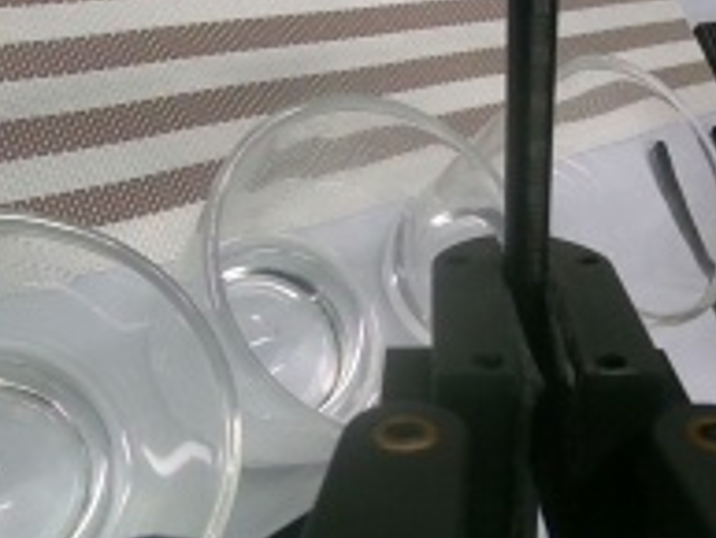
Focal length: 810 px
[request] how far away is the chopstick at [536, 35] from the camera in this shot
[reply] Looks like 8.7 cm.
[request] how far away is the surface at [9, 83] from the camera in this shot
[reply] Looks like 22.5 cm.
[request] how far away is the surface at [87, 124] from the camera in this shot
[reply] Looks like 23.1 cm.
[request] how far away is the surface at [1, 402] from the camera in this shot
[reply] Looks like 20.0 cm.
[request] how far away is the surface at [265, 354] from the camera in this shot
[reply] Looks like 23.1 cm.
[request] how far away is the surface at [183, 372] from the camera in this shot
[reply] Looks like 20.9 cm.
